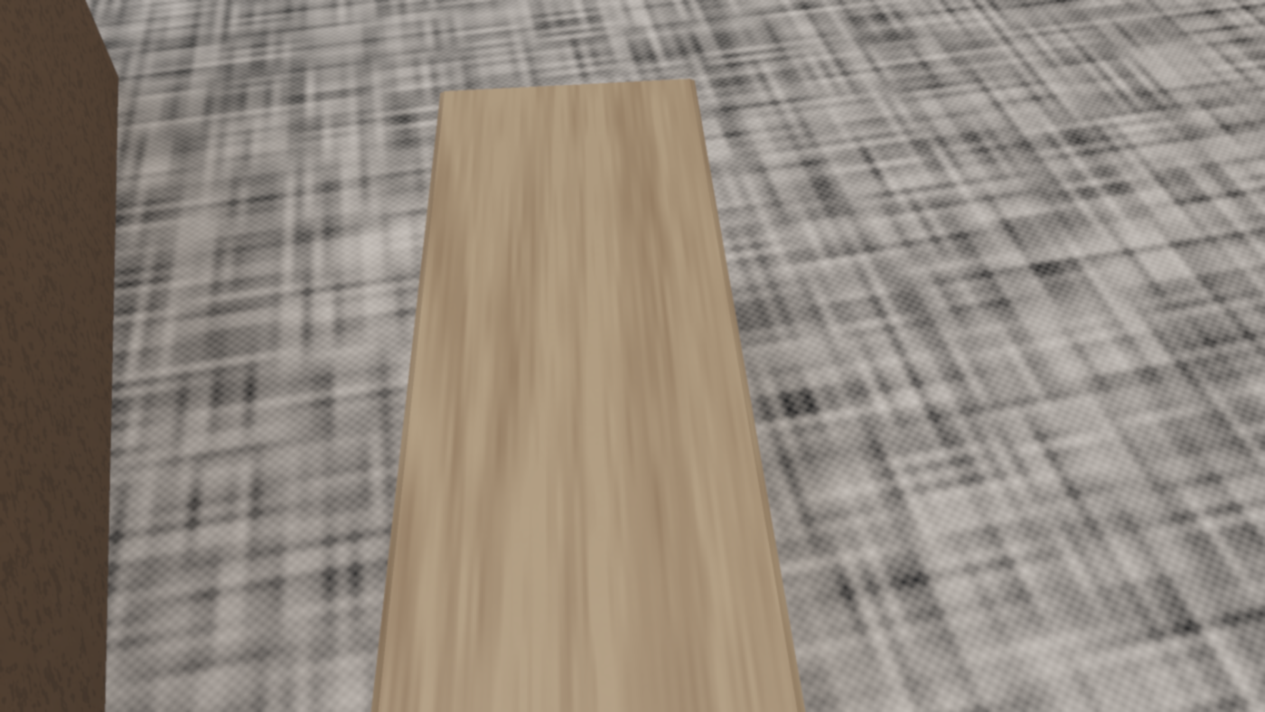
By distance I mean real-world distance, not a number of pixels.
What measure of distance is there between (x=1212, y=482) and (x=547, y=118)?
7.05 inches

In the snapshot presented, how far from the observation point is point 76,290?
10.83 inches

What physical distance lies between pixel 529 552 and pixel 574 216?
76mm

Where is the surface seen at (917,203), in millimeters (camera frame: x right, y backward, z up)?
(88, -330, 47)

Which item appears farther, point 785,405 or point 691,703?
point 785,405

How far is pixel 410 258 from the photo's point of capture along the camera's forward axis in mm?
318

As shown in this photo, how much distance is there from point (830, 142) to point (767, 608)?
234 mm

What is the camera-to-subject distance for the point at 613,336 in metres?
0.185

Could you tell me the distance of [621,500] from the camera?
16.2 centimetres

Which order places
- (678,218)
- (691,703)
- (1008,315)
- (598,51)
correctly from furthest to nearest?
1. (598,51)
2. (1008,315)
3. (678,218)
4. (691,703)

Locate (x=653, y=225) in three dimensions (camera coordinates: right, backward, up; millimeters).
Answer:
(4, -205, 25)

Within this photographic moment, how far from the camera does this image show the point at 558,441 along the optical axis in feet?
0.558

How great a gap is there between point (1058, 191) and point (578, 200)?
0.620ft

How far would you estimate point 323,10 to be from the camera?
0.417 metres

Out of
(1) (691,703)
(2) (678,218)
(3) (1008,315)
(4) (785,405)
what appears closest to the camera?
(1) (691,703)

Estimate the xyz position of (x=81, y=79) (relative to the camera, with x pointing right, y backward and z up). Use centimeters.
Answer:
(-17.1, -33.4, 8.6)

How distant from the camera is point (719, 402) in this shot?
0.175 meters

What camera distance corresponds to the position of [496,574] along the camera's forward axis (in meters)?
0.154

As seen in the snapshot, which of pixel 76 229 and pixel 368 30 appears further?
pixel 368 30

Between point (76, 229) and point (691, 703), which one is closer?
point (691, 703)

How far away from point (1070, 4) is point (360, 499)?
12.72 inches

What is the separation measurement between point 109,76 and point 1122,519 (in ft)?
1.144

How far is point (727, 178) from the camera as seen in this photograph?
34.1 centimetres
